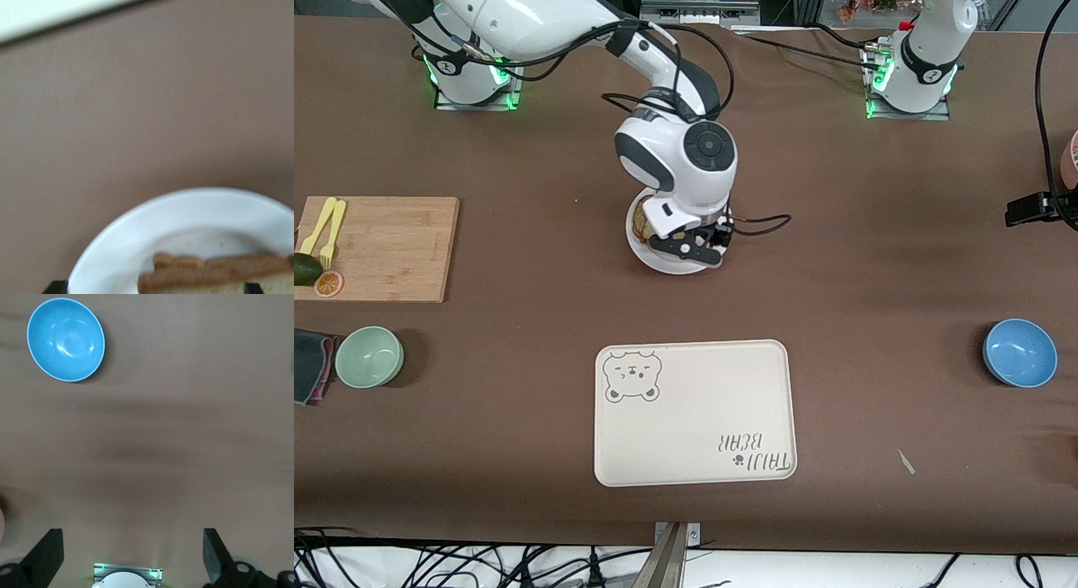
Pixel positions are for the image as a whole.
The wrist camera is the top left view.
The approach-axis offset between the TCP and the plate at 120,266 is eight centimetres.
